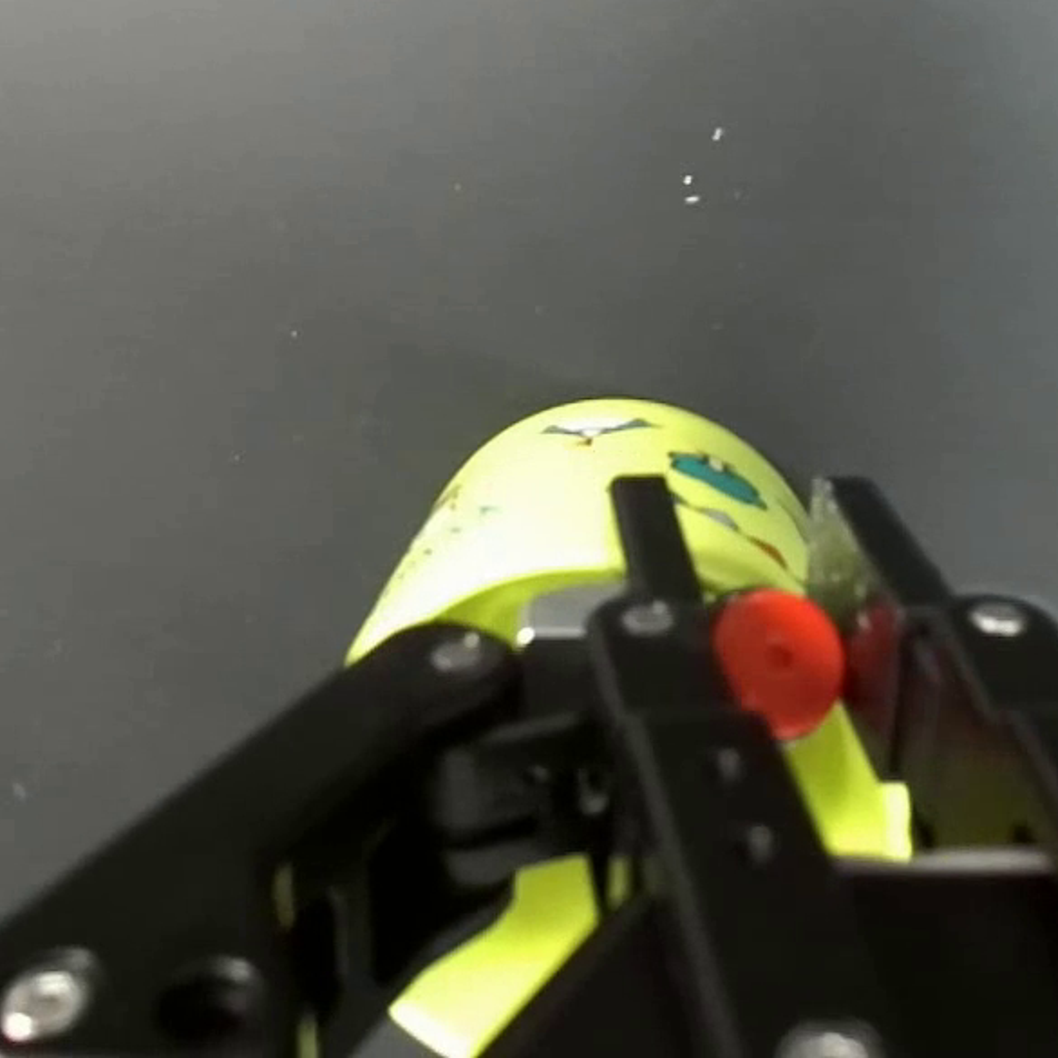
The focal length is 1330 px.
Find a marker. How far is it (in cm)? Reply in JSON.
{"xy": [778, 661], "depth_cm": 15.0}
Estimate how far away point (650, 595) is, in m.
0.131
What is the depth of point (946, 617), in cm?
12.9
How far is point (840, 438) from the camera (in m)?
0.269
